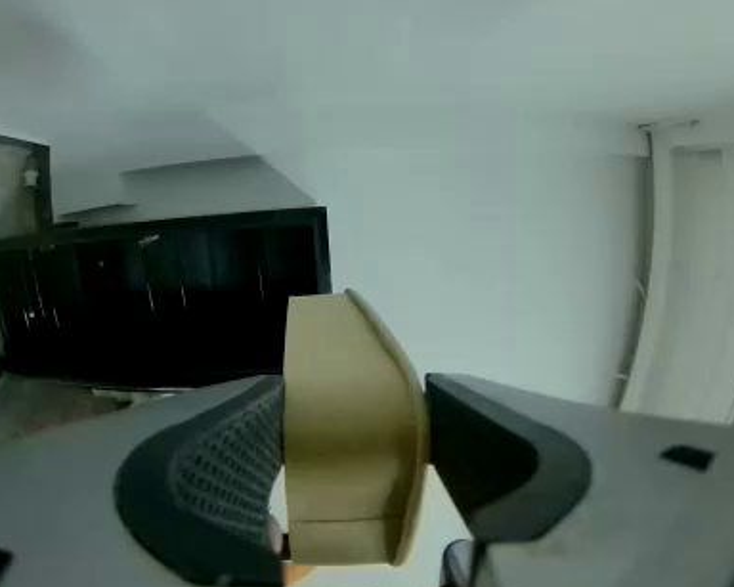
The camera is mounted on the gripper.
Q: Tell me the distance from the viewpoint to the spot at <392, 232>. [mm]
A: 988 millimetres
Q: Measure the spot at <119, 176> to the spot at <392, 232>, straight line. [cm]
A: 98.7 centimetres
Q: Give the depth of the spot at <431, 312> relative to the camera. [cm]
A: 111.8 centimetres
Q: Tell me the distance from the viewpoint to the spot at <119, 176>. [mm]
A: 734 millimetres
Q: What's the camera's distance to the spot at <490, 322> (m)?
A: 1.187 metres
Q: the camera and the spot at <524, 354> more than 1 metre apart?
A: yes
